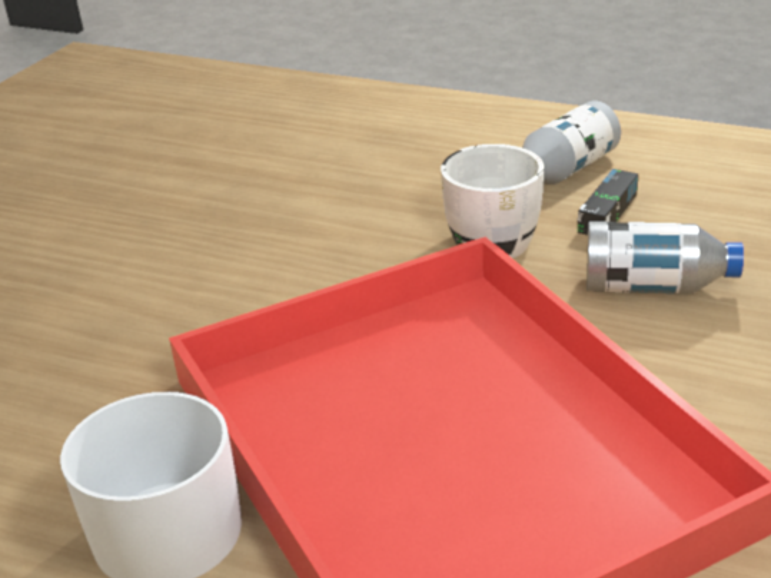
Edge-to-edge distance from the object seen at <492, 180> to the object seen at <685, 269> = 0.05 meters
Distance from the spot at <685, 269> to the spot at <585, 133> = 0.25 meters
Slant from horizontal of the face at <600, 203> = 0 degrees
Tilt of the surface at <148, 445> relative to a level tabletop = 88 degrees
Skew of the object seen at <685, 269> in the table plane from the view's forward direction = 79 degrees
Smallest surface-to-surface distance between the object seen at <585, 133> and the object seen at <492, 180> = 0.04 meters
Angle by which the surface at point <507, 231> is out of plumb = 8 degrees
